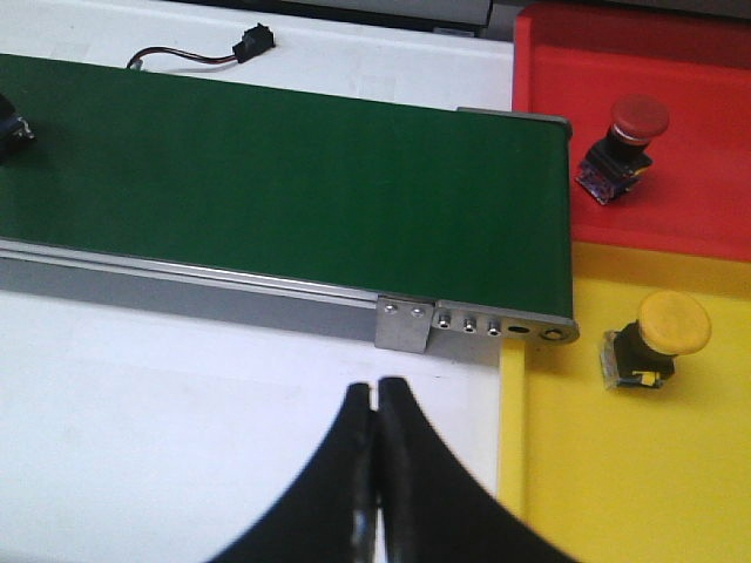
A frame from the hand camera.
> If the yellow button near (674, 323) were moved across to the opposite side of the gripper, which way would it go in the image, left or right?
left
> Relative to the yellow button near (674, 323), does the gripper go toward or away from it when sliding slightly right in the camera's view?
toward
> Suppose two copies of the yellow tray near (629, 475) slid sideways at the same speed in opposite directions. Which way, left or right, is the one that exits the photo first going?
right
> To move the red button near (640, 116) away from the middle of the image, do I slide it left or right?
right
